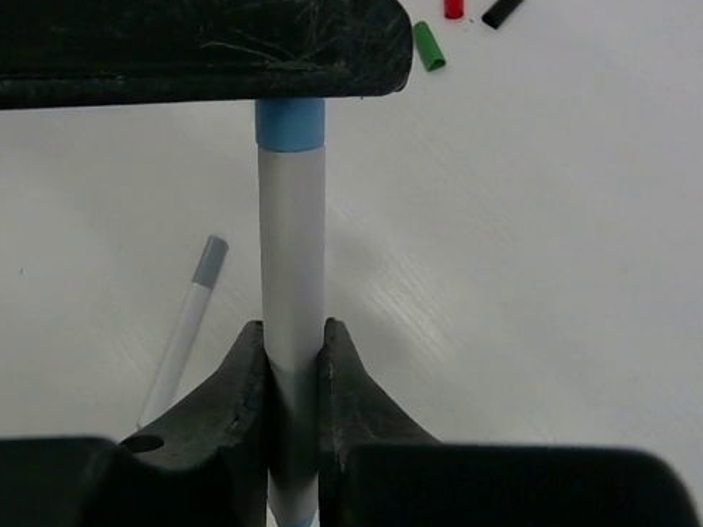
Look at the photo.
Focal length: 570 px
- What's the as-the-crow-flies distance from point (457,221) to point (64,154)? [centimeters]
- 26.0 cm
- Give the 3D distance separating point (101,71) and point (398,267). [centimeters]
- 25.8 cm
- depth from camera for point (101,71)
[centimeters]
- 7.8 cm
